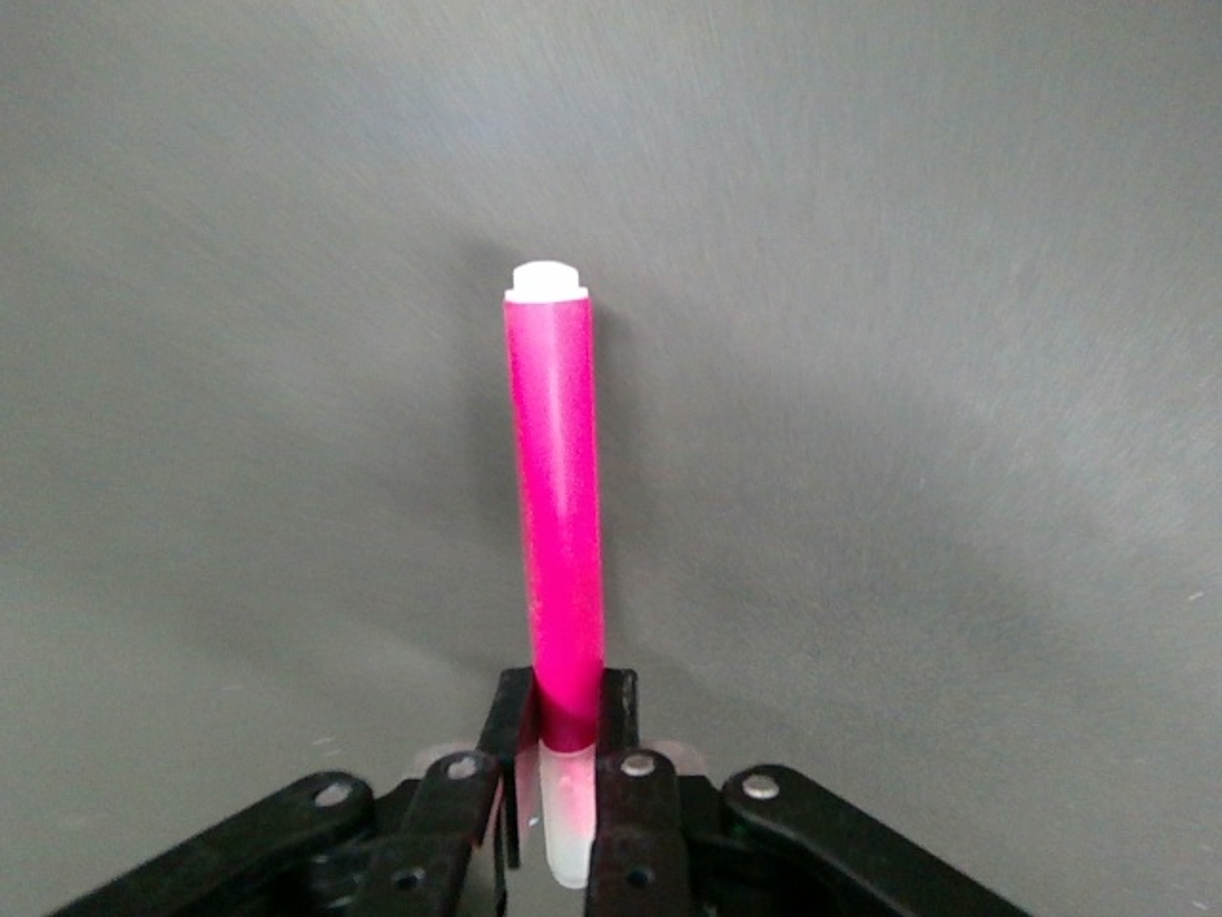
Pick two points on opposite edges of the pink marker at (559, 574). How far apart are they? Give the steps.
Physical size ≈ 1.3 cm
Edges: (527, 576), (599, 573)
Size in the image = √((599 - 527)² + (576 - 573)²) = 72 px
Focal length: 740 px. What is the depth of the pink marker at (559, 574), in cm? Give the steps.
Depth = focal length × physical size / size in the image = 740 × 1.3 / 72 = 13.4 cm
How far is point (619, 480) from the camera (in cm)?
16.6
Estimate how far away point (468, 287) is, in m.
0.16
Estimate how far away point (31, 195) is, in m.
0.16
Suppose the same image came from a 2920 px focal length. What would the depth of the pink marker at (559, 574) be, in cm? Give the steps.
Depth = focal length × physical size / size in the image = 2920 × 1.3 / 72 = 52.7 cm
